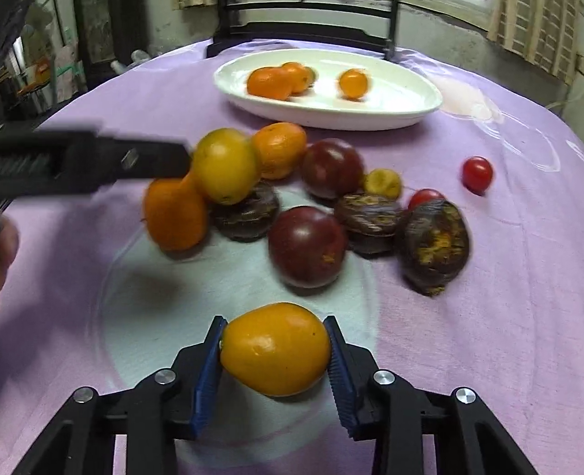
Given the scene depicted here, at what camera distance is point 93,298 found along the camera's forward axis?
0.437 ft

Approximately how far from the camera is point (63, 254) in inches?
6.06

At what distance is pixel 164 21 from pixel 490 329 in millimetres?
1780

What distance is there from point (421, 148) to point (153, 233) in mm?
231

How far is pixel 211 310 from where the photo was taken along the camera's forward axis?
133 millimetres

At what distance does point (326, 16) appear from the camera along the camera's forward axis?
2.845 feet

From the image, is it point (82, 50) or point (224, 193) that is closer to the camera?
point (224, 193)

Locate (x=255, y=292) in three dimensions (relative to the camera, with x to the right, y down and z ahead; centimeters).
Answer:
(-1.9, 2.8, 14.0)

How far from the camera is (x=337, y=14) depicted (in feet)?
2.761

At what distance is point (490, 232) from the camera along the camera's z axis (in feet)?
0.559

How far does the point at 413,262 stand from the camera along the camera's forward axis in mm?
127

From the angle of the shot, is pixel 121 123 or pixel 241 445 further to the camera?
pixel 121 123

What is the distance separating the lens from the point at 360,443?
3.64 inches

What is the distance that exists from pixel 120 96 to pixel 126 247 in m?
0.327

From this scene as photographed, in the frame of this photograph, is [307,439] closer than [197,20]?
Yes

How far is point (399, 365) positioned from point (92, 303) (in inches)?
6.60

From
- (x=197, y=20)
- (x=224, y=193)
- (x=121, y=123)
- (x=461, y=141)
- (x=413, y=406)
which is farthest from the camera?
(x=197, y=20)

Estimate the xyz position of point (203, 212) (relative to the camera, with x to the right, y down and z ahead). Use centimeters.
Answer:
(-4.7, -1.4, 14.4)

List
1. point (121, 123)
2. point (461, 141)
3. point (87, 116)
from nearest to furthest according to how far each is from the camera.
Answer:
point (461, 141) < point (121, 123) < point (87, 116)

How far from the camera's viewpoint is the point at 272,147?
177mm

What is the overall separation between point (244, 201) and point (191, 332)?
0.076 meters

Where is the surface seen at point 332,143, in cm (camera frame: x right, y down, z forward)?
(2.5, -5.8, 16.8)
